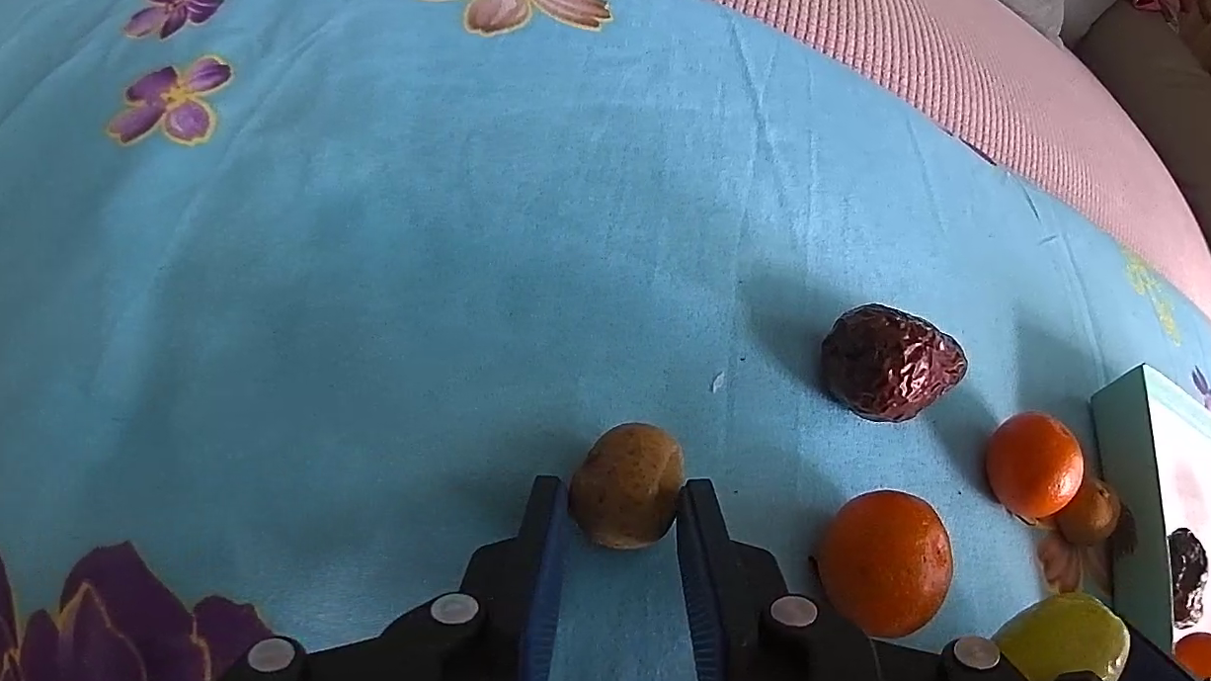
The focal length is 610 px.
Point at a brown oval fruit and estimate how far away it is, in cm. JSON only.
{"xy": [624, 487], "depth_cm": 11.7}
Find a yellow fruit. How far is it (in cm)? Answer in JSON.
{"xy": [1069, 631], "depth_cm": 10.2}
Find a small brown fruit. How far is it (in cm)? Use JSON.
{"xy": [1090, 519], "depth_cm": 15.7}
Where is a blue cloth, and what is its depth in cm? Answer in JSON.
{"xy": [295, 354], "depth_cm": 12.2}
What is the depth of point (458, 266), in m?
0.147
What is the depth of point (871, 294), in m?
0.192
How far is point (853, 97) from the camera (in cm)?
25.5
